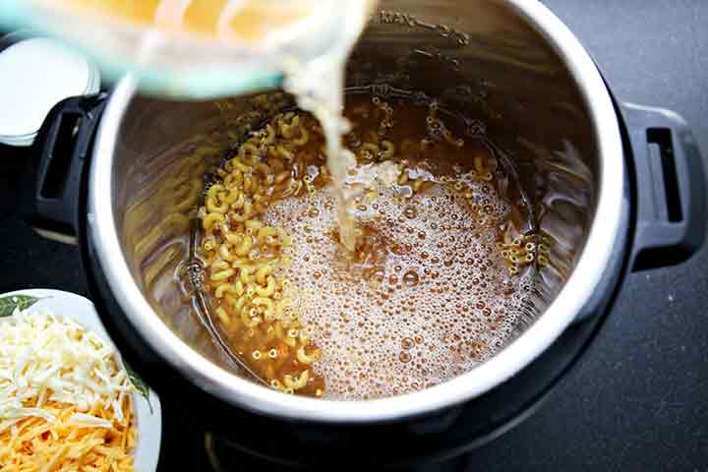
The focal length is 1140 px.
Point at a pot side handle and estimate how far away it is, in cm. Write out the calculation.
Location: (665, 188)
Edge pixels: (659, 109), (671, 265)
Span in the image = √((671 − 659)² + (265 − 109)²) = 156 px
Actual span ≈ 7.5 cm
Depth = focal length × actual span / span in the image = 1140 × 7.5 / 156 = 54.8 cm
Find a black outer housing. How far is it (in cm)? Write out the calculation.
Location: (416, 429)
Edge pixels: (146, 375), (701, 242)
Span in the image = √((701 − 146)² + (375 − 242)²) = 571 px
Actual span ≈ 26.3 cm
Depth = focal length × actual span / span in the image = 1140 × 26.3 / 571 = 52.5 cm
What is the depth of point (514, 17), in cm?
60.5
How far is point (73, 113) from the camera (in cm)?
59.1
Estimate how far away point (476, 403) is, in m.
0.516
